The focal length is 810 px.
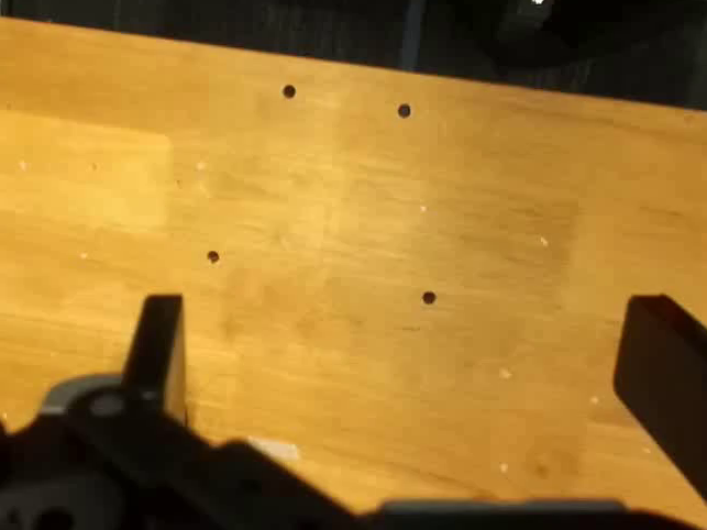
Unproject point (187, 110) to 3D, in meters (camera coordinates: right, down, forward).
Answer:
(-0.118, -0.110, 0.562)

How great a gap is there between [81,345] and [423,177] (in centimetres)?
29.7

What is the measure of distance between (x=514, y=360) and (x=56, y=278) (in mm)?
347

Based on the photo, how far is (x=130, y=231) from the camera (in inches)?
23.40

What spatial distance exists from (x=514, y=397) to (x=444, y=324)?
2.76 inches

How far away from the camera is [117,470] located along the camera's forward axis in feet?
0.32

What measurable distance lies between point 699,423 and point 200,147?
478mm

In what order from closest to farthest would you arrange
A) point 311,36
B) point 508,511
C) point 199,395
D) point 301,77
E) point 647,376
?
point 508,511 → point 647,376 → point 301,77 → point 199,395 → point 311,36

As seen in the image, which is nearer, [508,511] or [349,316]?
[508,511]

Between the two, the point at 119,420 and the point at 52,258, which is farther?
the point at 52,258

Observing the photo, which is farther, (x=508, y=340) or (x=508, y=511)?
(x=508, y=340)

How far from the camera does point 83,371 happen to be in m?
0.62

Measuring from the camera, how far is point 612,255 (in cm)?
53.9

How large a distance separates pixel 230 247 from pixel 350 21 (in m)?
0.85

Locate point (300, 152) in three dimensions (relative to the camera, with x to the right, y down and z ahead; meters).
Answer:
(-0.037, -0.077, 0.552)

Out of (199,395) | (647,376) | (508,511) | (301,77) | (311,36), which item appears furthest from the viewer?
(311,36)

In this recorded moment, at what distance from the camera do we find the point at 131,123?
57.2 cm

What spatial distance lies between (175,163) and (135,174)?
0.107 ft

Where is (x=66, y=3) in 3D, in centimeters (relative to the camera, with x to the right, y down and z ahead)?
(-50.6, -46.2, 137.7)

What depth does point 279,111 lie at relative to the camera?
550mm

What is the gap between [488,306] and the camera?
1.842ft

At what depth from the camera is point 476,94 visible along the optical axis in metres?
0.52

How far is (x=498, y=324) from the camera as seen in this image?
1.850 ft
